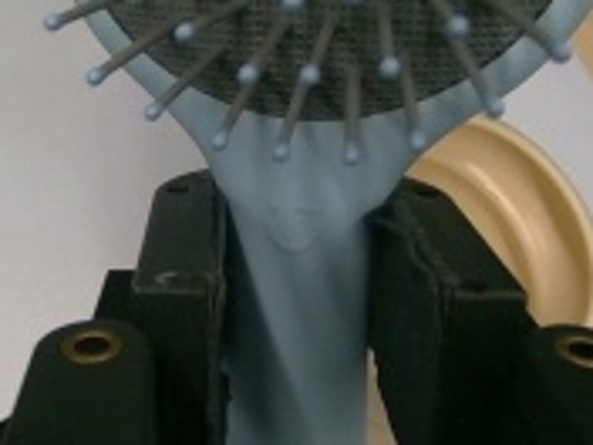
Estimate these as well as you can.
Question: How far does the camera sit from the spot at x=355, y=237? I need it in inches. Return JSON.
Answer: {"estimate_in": 3.4}

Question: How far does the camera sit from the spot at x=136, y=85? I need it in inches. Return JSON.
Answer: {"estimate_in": 12.0}

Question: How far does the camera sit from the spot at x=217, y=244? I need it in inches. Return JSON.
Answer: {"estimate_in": 3.1}

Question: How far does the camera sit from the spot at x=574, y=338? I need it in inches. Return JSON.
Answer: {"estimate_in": 2.8}

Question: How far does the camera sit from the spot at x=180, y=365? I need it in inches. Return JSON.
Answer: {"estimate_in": 2.8}

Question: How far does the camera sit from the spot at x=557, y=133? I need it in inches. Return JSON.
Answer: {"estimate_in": 14.6}

